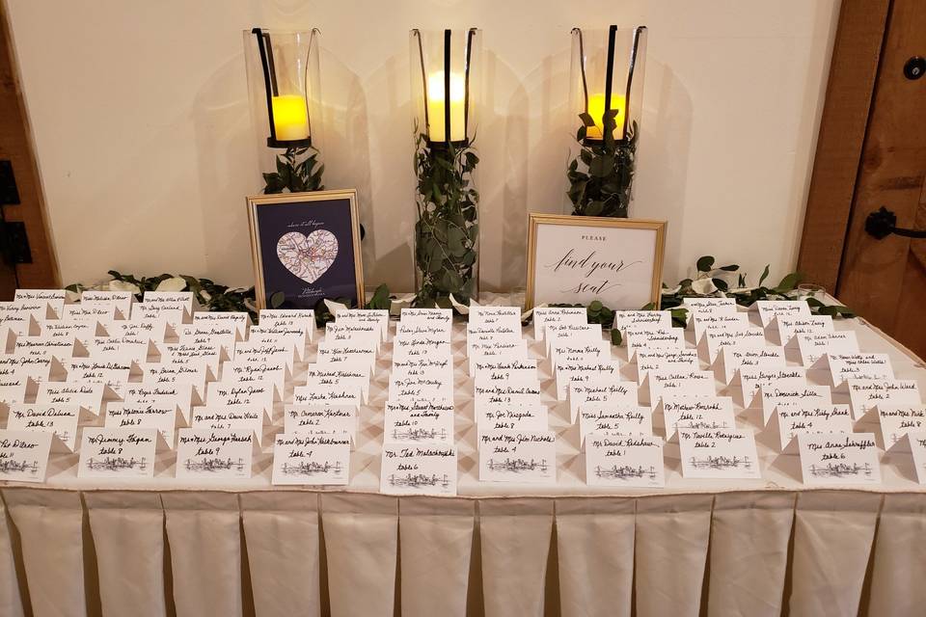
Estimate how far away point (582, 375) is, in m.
1.072
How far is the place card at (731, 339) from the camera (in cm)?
120.9
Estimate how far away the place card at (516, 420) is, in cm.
94.7
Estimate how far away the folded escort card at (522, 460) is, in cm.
89.9
